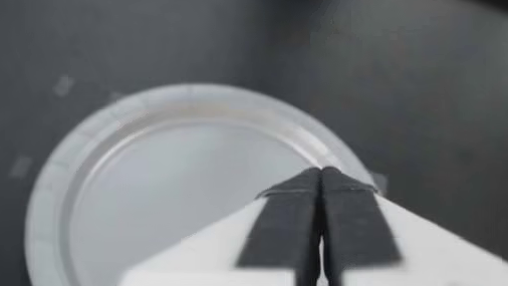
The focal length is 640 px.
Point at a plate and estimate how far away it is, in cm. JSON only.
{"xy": [99, 169], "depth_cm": 45.6}
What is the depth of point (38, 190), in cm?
42.5
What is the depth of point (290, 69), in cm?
57.7
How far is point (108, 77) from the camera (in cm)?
50.7
